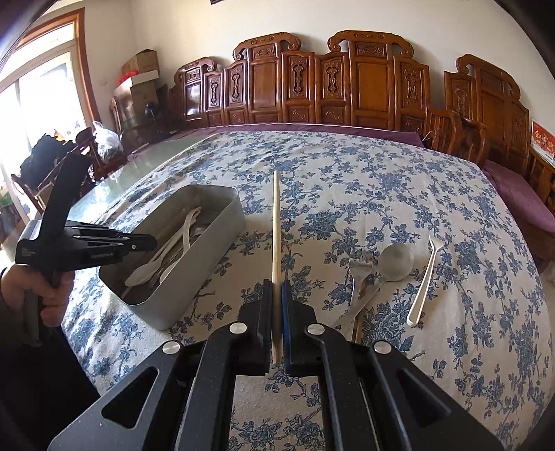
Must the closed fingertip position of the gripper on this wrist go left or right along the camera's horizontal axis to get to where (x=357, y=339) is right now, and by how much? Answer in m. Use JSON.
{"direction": "right", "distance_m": 0.073}

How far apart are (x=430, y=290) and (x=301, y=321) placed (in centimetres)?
20.1

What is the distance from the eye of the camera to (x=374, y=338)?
168 mm

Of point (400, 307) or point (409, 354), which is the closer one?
point (409, 354)

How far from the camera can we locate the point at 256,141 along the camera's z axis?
62.5 centimetres

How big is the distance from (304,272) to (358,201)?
168 millimetres

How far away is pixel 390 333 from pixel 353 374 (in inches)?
6.17

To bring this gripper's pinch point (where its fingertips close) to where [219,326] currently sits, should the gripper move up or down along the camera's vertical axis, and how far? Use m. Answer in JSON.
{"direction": "down", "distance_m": 0.058}

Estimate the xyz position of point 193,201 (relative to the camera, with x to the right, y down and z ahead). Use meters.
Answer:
(-0.141, -0.056, 0.341)

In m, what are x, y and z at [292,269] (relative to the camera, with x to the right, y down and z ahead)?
(0.019, 0.041, 0.244)

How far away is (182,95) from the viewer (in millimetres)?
1517

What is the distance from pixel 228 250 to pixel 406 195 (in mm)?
315

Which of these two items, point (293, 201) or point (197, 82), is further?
point (197, 82)

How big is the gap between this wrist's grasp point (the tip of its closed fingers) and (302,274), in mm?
113

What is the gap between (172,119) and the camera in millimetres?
1685

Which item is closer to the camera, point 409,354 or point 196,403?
point 196,403

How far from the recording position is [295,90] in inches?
44.87

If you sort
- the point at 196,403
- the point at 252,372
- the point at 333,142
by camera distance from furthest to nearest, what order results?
the point at 333,142
the point at 252,372
the point at 196,403

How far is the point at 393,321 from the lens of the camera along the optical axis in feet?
0.578

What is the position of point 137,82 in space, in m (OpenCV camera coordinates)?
(-1.263, -1.387, 1.265)

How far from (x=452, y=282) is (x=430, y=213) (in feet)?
0.456

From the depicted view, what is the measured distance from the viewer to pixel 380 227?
0.278 metres

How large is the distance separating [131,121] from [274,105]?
1373mm

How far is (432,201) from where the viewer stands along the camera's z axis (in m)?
0.307

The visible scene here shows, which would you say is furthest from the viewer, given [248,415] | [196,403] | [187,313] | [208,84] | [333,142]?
[208,84]

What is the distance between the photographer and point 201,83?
138.4 cm

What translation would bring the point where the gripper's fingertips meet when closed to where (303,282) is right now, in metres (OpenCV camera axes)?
(0.029, 0.016, 0.100)
